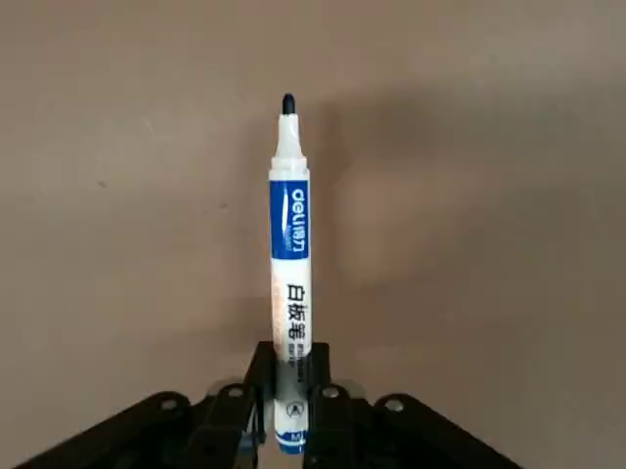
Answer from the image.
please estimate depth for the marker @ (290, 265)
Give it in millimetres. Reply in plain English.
That's 129 mm.

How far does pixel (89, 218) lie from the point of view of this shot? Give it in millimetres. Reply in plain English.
Approximately 172 mm.

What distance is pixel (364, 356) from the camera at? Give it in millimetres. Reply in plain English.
I'd estimate 188 mm.

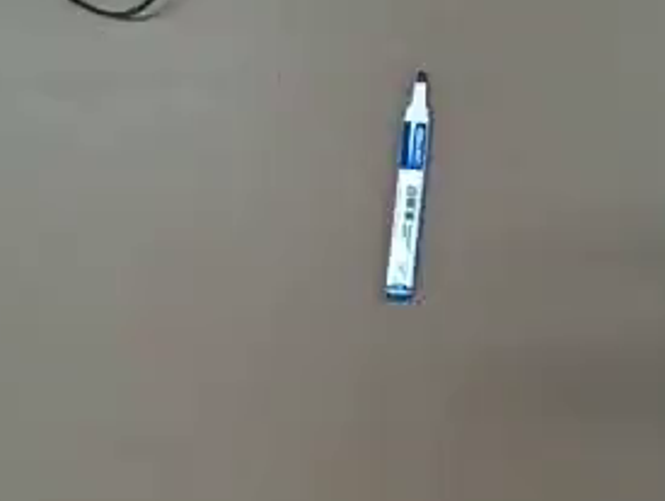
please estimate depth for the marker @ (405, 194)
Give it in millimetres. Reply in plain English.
That's 563 mm.

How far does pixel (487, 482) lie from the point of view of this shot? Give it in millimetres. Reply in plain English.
Approximately 586 mm.

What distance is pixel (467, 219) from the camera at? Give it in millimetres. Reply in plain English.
I'd estimate 570 mm.

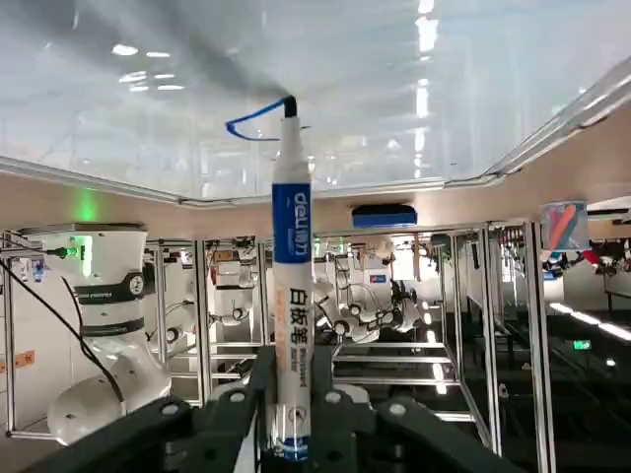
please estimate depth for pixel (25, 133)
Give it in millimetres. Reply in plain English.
That's 156 mm.

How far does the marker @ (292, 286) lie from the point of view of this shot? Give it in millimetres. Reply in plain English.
Approximately 133 mm.

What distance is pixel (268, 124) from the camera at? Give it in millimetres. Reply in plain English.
I'd estimate 171 mm.

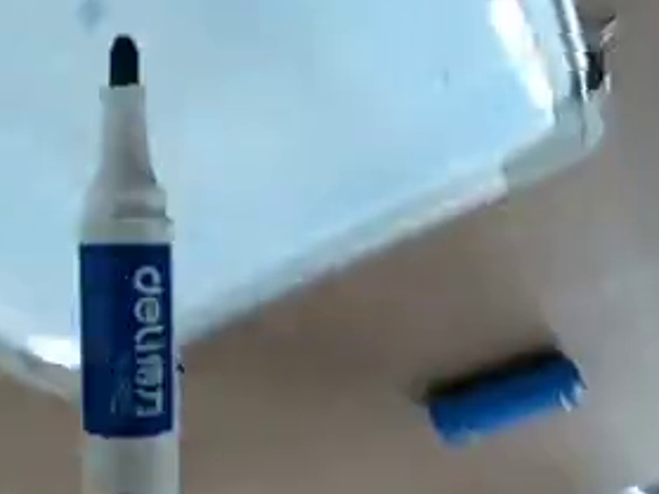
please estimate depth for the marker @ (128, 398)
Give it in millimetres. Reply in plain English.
That's 124 mm.

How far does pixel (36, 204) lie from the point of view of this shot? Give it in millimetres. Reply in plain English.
Approximately 355 mm.

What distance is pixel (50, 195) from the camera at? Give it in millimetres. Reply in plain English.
I'd estimate 353 mm.

